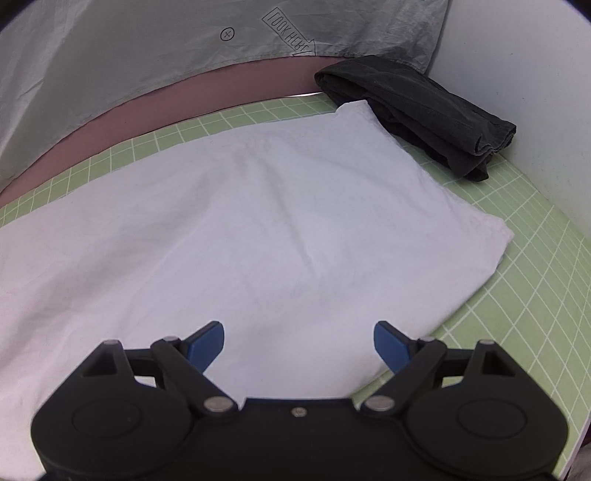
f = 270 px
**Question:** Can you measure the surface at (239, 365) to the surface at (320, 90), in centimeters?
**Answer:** ~52.9 centimeters

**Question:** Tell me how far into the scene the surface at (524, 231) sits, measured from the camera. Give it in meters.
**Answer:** ~0.304 meters

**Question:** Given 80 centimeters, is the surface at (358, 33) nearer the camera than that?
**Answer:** yes

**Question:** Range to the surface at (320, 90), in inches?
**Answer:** ~19.4 inches

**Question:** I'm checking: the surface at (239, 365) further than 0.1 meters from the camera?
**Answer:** yes

